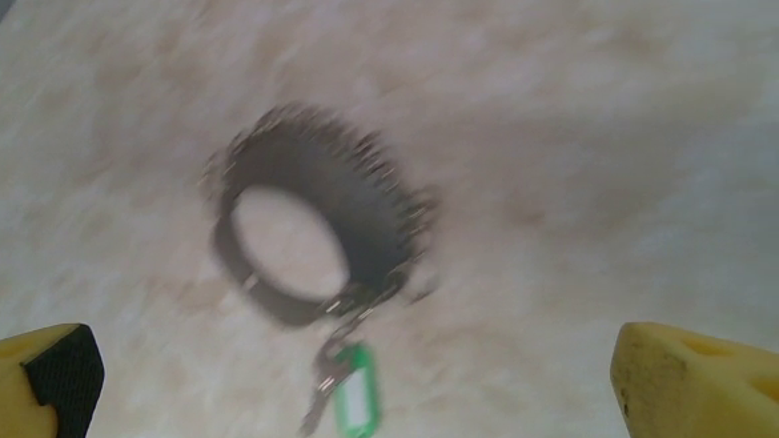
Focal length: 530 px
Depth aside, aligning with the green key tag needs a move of 0.002 metres to the right and 0.170 metres down.
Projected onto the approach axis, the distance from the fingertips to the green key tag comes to 0.127 metres.
